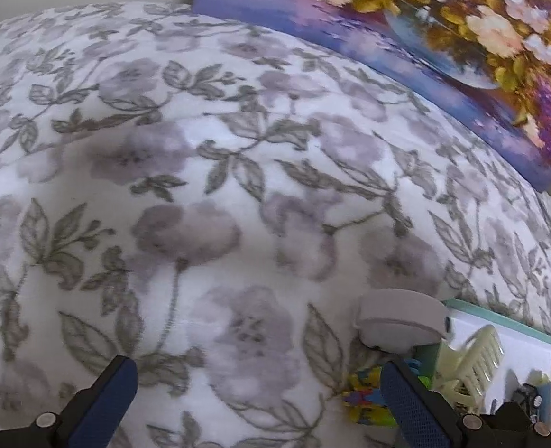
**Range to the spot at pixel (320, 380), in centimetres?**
15.8

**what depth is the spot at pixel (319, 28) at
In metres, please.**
0.294

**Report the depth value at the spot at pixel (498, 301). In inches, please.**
8.6

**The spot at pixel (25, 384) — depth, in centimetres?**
11.0

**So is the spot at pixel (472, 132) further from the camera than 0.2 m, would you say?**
yes

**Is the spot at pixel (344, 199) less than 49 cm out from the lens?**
yes

